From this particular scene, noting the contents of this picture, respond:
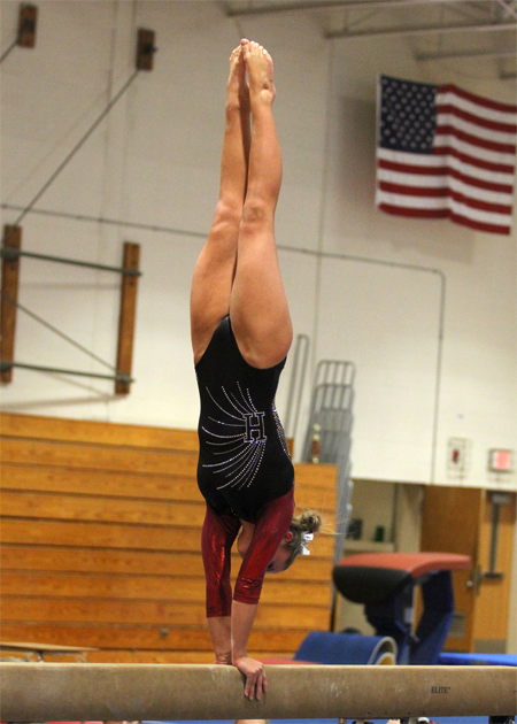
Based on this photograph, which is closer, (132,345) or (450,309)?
(132,345)

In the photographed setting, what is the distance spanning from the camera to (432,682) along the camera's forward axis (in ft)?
19.4

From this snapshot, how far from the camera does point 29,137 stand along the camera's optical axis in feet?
54.7

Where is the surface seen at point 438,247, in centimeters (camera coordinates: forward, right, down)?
(2079, 208, -133)

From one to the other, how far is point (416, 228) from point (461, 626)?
458 centimetres

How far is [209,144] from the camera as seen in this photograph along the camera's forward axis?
18.3 meters

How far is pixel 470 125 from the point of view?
1993cm

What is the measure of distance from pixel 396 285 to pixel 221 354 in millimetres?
14239

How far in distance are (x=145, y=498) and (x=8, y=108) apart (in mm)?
3795

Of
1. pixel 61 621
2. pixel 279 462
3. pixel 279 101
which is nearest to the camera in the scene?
pixel 279 462

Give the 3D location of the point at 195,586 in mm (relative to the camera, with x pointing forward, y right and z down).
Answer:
(16480, -575, 2064)

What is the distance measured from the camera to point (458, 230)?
21081 mm

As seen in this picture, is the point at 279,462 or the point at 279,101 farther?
the point at 279,101

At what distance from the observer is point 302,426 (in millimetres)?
18896

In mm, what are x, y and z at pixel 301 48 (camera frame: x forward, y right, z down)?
(19388, 466, -3384)

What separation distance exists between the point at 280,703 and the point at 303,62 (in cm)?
1451

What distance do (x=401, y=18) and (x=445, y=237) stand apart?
2.56 metres

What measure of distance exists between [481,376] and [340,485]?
319 centimetres

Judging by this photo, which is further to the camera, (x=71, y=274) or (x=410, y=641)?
(x=71, y=274)

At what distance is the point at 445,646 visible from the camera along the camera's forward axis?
67.5 feet

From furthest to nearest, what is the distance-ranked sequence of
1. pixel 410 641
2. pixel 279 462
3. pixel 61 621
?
1. pixel 61 621
2. pixel 410 641
3. pixel 279 462

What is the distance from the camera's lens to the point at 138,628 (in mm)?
16003

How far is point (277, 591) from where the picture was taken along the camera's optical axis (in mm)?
17049
